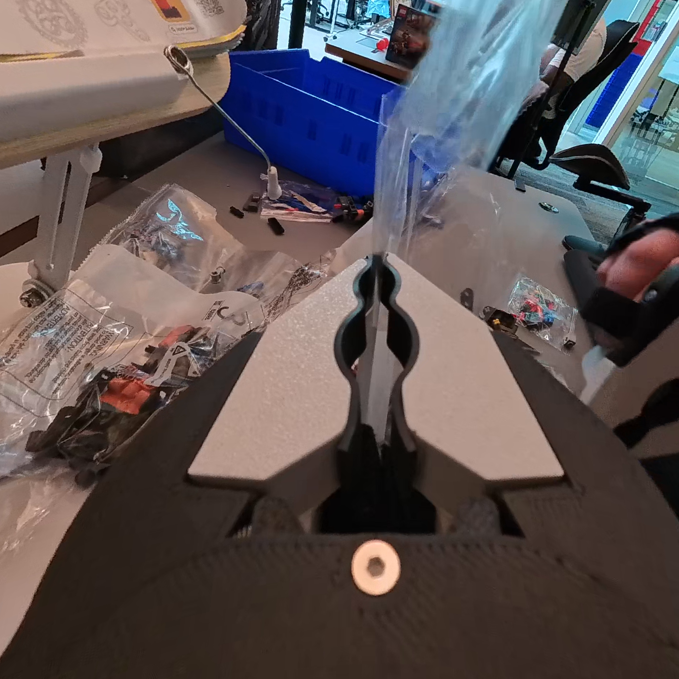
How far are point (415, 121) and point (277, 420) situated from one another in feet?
0.35

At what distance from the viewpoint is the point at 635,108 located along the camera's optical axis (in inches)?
123.53

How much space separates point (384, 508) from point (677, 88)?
483.4 centimetres

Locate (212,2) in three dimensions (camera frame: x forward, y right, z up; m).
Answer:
(0.181, -0.061, 0.166)

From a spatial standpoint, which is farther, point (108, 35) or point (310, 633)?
point (108, 35)

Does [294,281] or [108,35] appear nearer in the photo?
[108,35]

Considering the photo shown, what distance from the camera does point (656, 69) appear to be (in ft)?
9.43

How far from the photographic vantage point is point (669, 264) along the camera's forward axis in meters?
0.18

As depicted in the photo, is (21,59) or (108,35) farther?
(108,35)

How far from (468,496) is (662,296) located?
6.46 inches

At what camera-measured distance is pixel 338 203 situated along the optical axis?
42.5 cm

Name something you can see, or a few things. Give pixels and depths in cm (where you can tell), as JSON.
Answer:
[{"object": "clear plastic bag", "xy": [482, 35]}, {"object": "blue bin", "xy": [306, 120], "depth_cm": 43.5}]

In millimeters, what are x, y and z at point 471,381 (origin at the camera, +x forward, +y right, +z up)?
(80, 28, -8)

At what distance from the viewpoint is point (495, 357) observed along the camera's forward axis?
8.5cm

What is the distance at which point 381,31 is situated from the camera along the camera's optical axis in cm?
191.0

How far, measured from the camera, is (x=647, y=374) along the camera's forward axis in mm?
171

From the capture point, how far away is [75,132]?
0.14 meters

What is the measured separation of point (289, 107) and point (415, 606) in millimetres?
497
